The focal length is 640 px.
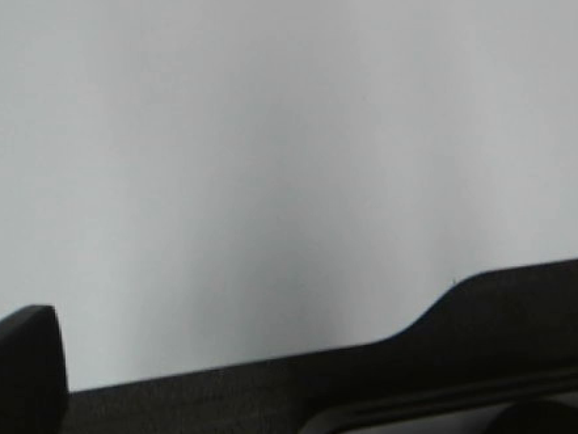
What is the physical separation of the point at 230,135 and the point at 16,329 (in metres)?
0.17

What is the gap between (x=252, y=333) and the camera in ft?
0.86

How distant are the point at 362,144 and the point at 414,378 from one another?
2.248 ft

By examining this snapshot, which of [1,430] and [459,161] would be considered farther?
[459,161]

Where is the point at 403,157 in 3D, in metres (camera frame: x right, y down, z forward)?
(0.049, -0.025, 0.273)

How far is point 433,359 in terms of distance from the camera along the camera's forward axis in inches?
35.28

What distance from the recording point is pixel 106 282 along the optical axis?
0.26m

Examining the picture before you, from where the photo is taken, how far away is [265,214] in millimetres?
268

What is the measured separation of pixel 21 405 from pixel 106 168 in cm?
16.8

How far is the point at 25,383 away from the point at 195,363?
0.511ft

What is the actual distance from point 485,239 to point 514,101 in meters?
0.06

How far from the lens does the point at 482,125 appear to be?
276 mm

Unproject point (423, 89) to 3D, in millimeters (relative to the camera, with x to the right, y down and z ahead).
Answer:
(59, -55, 276)

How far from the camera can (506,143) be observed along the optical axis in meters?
0.28

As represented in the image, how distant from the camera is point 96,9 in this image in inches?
10.66

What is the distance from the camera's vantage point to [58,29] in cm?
26.9

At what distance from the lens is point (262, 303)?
265 mm

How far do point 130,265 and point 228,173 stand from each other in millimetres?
53

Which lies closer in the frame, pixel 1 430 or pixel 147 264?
pixel 1 430

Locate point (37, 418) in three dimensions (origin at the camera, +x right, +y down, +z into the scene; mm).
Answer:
(-42, 33, 113)
